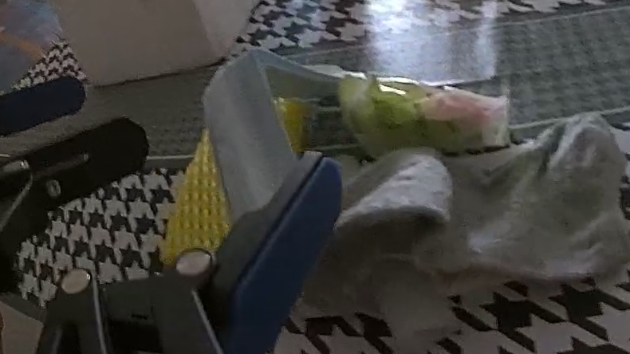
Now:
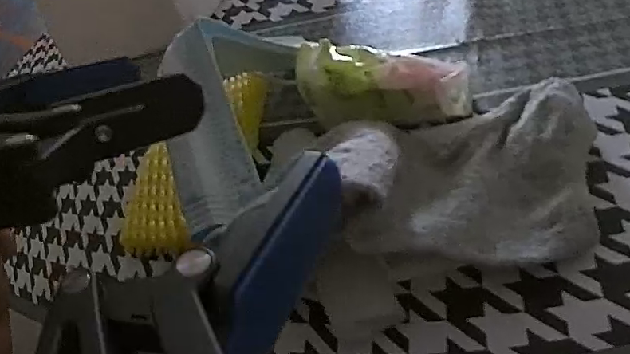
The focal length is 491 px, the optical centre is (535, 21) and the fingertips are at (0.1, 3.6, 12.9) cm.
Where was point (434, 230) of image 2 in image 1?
[490, 249]
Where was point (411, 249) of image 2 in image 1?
[471, 266]
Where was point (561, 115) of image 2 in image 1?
[596, 146]
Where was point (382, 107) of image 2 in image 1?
[425, 135]
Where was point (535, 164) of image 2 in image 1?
[576, 190]
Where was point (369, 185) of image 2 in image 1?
[436, 210]
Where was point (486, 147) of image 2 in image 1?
[530, 174]
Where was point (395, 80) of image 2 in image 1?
[441, 112]
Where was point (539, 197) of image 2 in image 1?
[579, 220]
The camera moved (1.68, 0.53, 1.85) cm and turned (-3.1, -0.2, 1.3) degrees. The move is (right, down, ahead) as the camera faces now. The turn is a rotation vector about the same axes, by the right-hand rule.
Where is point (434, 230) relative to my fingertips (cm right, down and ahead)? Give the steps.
In image 1: (490, 249)
Lens distortion: too large to triangulate
Estimated depth ≈ 13.0 cm
Right of the camera ≈ -2.9 cm
Down from the camera ≈ 6.0 cm
From the fingertips = (right, down, depth) - fingertips = (-2.9, 6.0, 13.0) - (0.1, 3.6, 12.9) = (-3.0, 2.4, 0.1) cm
Would closing now pinch that exact spot? no
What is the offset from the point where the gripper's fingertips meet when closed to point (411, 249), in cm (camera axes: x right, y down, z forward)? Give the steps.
In image 1: (471, 266)
Lens distortion: too large to triangulate
Estimated depth ≈ 12.4 cm
Right of the camera ≈ -3.5 cm
Down from the camera ≈ 6.4 cm
From the fingertips = (right, down, depth) - fingertips = (-3.5, 6.4, 12.4) - (0.1, 3.6, 12.9) = (-3.6, 2.8, -0.5) cm
Would closing now pinch that exact spot? no
